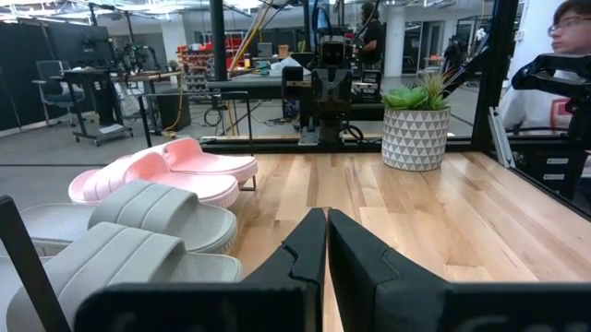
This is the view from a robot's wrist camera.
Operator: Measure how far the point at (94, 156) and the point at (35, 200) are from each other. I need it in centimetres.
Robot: 71.9 centimetres
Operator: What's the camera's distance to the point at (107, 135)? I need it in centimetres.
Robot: 312.7 centimetres
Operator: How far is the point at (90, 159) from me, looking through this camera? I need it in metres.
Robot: 2.716 metres
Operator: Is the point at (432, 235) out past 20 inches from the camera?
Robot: no
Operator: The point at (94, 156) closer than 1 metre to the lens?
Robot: no
